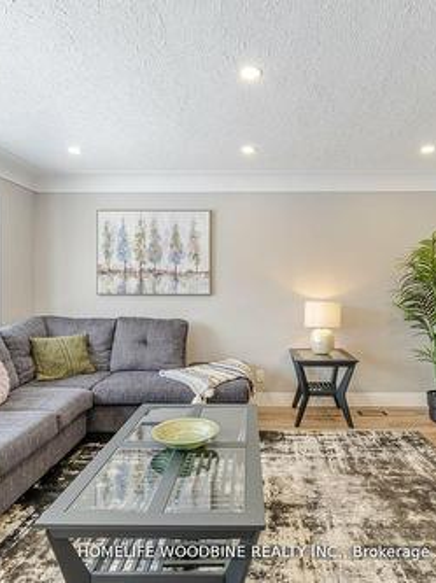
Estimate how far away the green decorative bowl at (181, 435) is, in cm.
197.4
